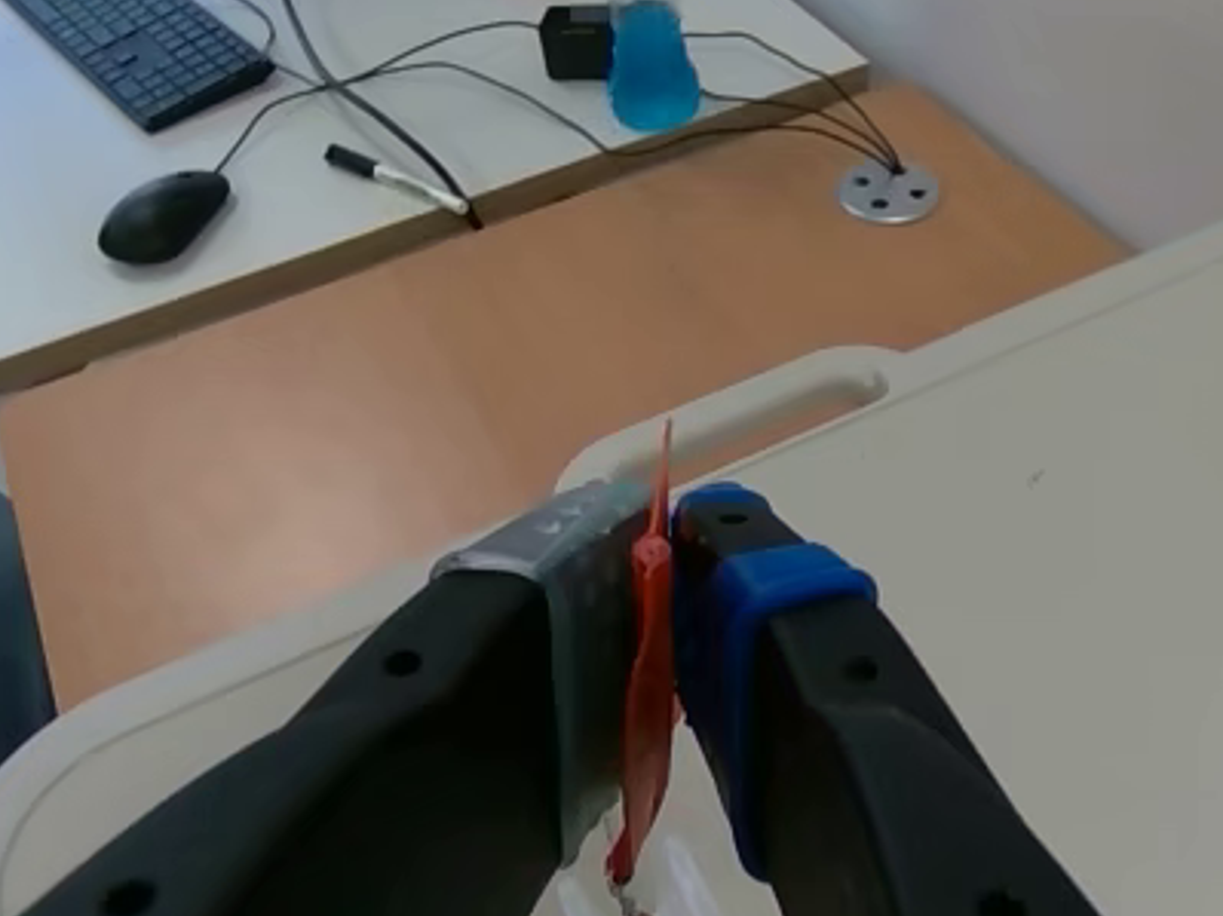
Using the mouse as the origin, is the keyboard at pixel [118, 16] up or down along the image's vertical axis?
(A) up
(B) down
Answer: (A)
If the gripper fingers can only open to 2 centimetres, is the mouse too wide to fit between them?
(A) Yes
(B) No
Answer: (A)
which way would the keyboard at pixel [118, 16] have to go, left or right, to be in the middle of the frame horizontally?
(A) left
(B) right
Answer: (B)
